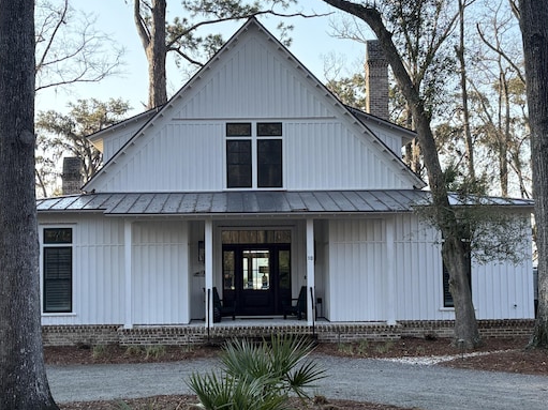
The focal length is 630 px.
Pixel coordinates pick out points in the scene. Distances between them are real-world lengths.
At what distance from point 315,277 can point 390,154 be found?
379cm

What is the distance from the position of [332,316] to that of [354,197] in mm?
2910

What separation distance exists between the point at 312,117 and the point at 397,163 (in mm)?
2424

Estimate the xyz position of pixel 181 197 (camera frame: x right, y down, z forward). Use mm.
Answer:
(-2229, -180, 15130)

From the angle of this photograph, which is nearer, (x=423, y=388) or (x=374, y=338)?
(x=423, y=388)

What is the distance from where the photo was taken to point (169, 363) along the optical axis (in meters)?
12.3

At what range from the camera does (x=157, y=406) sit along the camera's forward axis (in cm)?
759

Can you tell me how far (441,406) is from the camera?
811 centimetres

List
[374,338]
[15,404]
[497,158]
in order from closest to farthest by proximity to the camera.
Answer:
1. [15,404]
2. [374,338]
3. [497,158]

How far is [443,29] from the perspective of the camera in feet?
48.0

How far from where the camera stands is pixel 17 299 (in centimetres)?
632

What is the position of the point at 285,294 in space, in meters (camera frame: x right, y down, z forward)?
(0.32, 2.42, 16.79)

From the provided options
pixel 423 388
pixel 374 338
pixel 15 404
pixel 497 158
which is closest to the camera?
pixel 15 404

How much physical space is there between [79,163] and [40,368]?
14831 mm

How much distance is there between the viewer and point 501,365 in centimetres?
1130

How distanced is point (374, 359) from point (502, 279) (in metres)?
4.77

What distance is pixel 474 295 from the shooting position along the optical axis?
15.3 metres

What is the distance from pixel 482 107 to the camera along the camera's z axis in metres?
33.7

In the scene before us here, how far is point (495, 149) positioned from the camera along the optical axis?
31087mm

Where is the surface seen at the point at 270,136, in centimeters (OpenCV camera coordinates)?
(-8, -173, 1592)

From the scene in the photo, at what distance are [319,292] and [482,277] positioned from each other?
163 inches

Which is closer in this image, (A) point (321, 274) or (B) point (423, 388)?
(B) point (423, 388)

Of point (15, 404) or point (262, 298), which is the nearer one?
point (15, 404)
